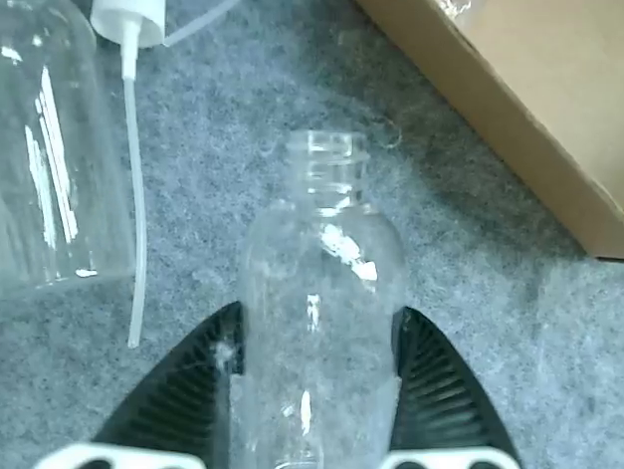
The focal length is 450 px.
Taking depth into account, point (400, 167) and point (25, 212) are 0.135 m apart.
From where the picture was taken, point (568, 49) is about 0.166 m away.
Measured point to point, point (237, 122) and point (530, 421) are 0.152 m apart.
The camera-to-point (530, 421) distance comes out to 0.162 m.
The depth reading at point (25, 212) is 0.162 m.
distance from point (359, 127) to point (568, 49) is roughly 0.084 m
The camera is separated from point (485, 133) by 0.159 m.
